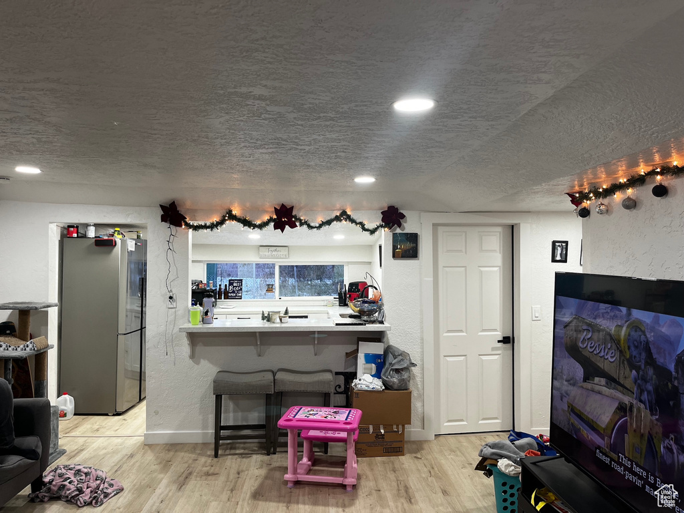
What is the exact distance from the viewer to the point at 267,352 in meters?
4.31

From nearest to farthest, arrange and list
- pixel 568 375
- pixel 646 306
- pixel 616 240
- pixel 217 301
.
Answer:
pixel 646 306 → pixel 568 375 → pixel 616 240 → pixel 217 301

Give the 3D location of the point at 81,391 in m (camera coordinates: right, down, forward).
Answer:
(-2.68, 1.39, 4.91)

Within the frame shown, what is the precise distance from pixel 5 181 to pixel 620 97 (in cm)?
403

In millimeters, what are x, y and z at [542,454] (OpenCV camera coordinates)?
(1190, 1179, 2840)

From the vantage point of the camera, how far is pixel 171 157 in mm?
2662

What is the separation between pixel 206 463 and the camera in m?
3.78

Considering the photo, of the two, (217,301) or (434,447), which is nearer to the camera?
(434,447)

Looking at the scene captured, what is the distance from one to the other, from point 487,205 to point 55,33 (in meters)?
3.42

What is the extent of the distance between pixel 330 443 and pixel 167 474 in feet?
4.50

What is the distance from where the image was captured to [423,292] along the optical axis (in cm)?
433

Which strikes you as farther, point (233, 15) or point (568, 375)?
point (568, 375)

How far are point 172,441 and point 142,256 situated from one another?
2155 millimetres

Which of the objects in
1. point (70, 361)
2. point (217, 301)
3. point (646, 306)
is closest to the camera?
point (646, 306)

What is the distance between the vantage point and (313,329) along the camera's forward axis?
4.08 meters

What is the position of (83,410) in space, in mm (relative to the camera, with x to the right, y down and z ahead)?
(-2658, 1585, 4914)

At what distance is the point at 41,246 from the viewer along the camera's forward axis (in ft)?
13.8

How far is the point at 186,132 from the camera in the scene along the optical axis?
7.04ft

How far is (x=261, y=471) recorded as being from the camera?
12.0 ft

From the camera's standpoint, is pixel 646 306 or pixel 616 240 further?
pixel 616 240

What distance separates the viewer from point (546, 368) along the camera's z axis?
439cm

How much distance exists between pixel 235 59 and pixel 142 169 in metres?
1.91

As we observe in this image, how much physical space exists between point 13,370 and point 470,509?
151 inches
